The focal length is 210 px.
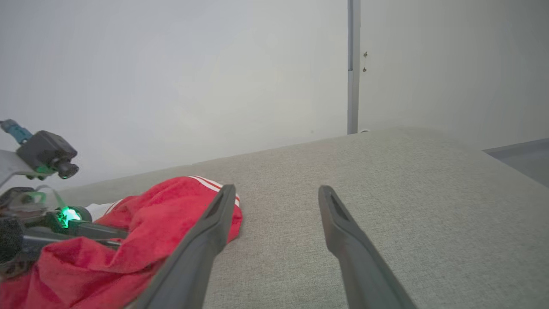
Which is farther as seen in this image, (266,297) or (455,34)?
(455,34)

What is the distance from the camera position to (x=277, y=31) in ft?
1.555

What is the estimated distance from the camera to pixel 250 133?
0.582m

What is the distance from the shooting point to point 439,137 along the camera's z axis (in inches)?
14.06

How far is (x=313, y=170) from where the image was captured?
12.60 inches

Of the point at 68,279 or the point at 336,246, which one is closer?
the point at 336,246

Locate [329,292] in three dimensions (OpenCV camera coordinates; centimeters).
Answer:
(4.3, 9.8, 16.9)

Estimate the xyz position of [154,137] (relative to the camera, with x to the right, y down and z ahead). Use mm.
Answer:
(-326, -90, 565)

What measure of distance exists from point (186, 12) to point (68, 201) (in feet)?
1.428

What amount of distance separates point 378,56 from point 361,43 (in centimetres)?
6.2

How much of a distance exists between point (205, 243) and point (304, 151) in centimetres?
32.5

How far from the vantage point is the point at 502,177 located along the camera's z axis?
0.251 m

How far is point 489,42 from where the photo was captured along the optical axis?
1.807ft

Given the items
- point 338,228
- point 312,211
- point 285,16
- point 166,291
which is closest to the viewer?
point 166,291

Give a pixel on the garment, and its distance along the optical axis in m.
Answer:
(167, 201), 0.206 m

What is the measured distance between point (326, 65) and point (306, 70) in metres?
0.050

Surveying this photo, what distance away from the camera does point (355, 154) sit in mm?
344

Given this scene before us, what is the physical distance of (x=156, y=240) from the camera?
6.93 inches
